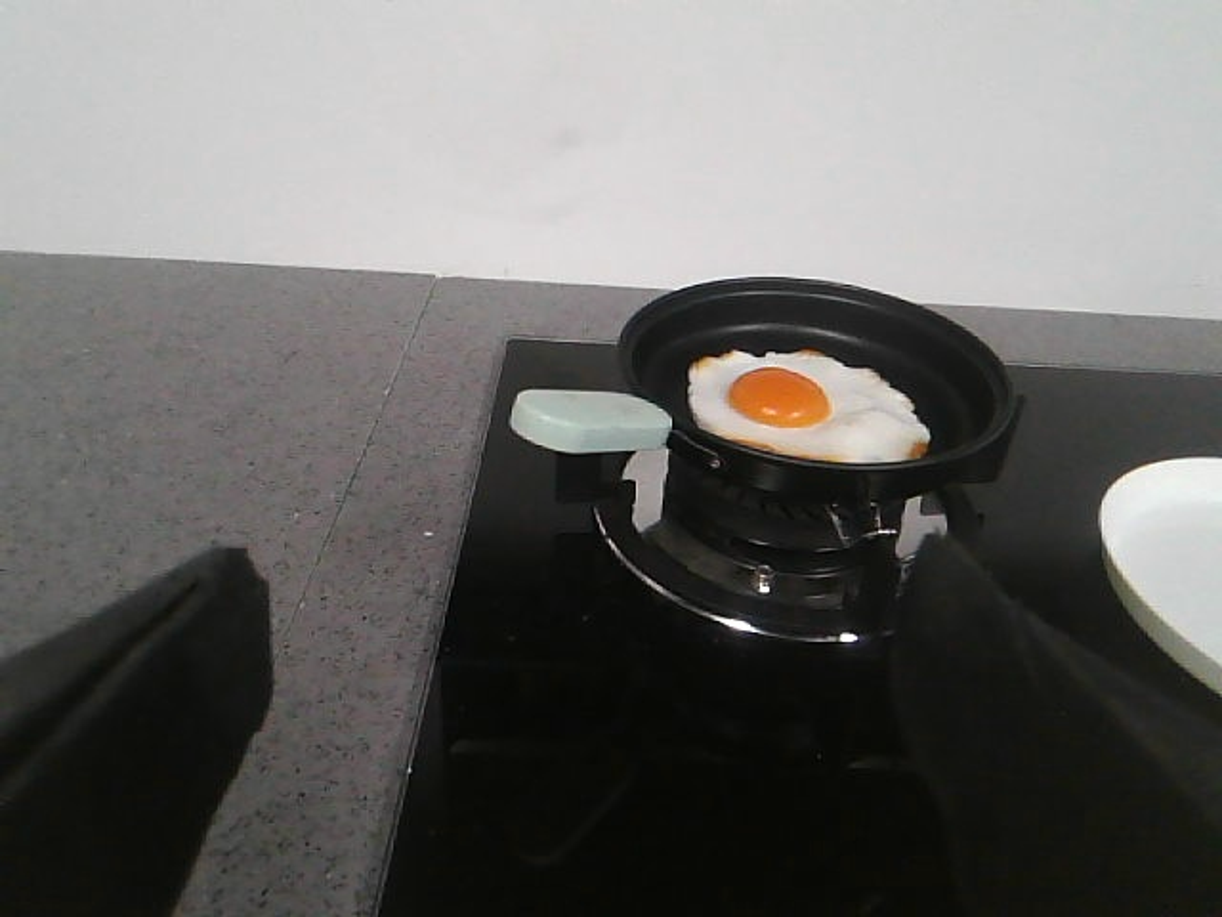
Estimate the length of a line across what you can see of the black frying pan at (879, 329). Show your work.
Real size ≈ 16.2 cm
Edges: (619, 351), (1010, 432)
Apparent size = sqrt((1010 - 619)^2 + (432 - 351)^2) = 399 px
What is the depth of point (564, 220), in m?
0.656
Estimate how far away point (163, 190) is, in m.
0.647
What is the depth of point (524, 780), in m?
0.316
